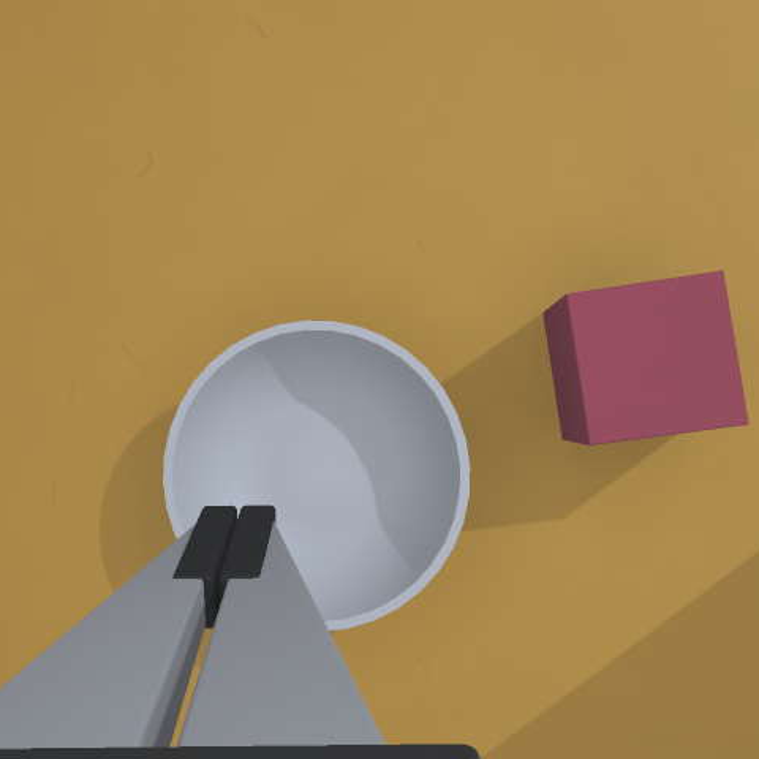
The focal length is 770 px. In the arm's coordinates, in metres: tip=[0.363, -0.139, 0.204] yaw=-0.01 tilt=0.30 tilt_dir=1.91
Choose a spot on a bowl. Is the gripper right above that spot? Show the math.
Bowl: at (328, 460)
Spot straight below the gripper: (317, 477)
Gap right in the image ≈ 0.004 m
Gap up in the image ≈ 0.005 m
Image right, in the arm's axes = (cos(yaw), sin(yaw)) = (cos(-0.01), sin(-0.01)) = (1.000, -0.010)
Image up, in the arm's axes = (-sin(yaw), cos(yaw)) = (0.010, 1.000)
Move = gap right × image right + gap up × image up = 0.004 × (1.000, -0.010) + 0.005 × (0.010, 1.000) = (0.004, 0.005) m
Target = tip + move = (0.363, -0.139) + (0.004, 0.005) = (0.367, -0.134) m
Distance to move = √(0.004² + 0.005²) = 0.006 m
Lined up (within 0.02 m)? 0.006 < 0.02, so yes
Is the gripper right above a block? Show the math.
Block: at (645, 361)
Spot straight below the gripper: (317, 477)
Gap right in the image ≈ 0.100 m
Gap up in the image ≈ 0.036 m
Image right, in the arm's axes = (cos(yaw), sin(yaw)) = (cos(-0.01), sin(-0.01)) = (1.000, -0.010)
Image up, in the arm's axes = (-sin(yaw), cos(yaw)) = (0.010, 1.000)
Move = gap right × image right + gap up × image up = 0.100 × (1.000, -0.010) + 0.036 × (0.010, 1.000) = (0.100, 0.035) m
Target = tip + move = (0.363, -0.139) + (0.100, 0.035) = (0.463, -0.104) m
Distance to move = √(0.100² + 0.035²) = 0.106 m
Lined up (within 0.02 m)? 0.106 ≥ 0.02, so no
